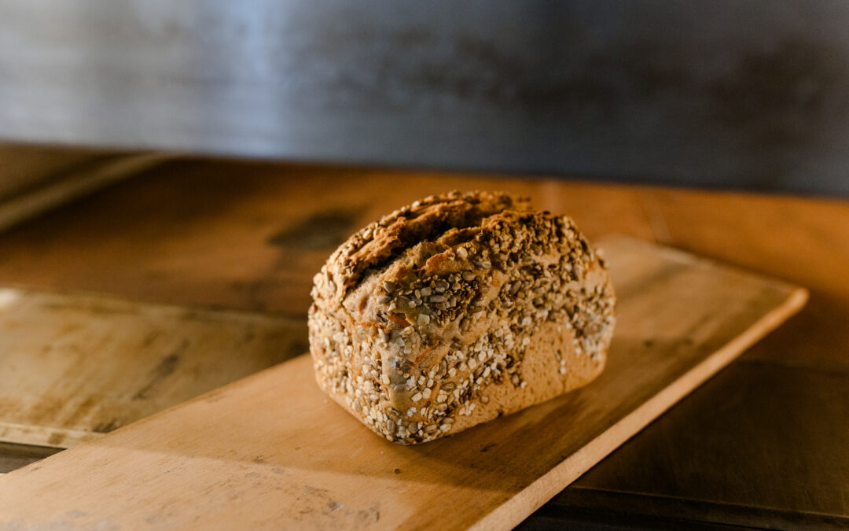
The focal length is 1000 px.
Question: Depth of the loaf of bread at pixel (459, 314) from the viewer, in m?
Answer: ~0.596 m

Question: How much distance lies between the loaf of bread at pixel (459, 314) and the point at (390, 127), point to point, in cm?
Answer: ~15.8 cm

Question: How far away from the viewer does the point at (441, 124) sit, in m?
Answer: ~0.683 m

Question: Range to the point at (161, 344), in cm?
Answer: ~74.6 cm

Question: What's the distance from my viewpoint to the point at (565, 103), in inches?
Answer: ~26.1 in

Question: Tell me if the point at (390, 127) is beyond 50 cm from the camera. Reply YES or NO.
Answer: YES

